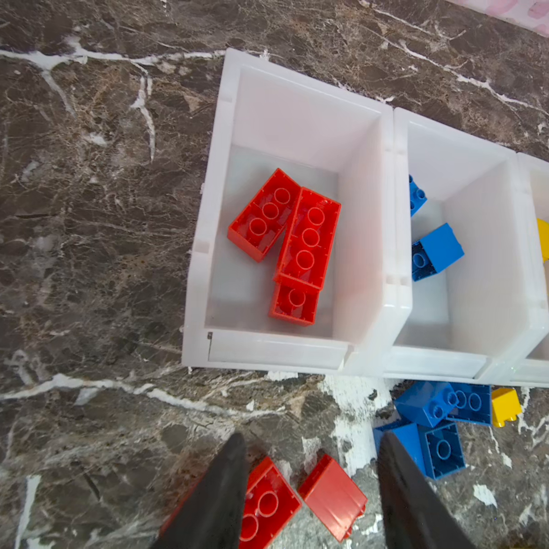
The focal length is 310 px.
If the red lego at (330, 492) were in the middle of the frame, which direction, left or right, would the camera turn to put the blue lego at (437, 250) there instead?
Right.
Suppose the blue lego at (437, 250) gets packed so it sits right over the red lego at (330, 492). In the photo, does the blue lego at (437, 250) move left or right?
Left.
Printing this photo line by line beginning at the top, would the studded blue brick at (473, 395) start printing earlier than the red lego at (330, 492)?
Yes.
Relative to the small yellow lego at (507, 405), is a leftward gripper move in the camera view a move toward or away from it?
Away from.
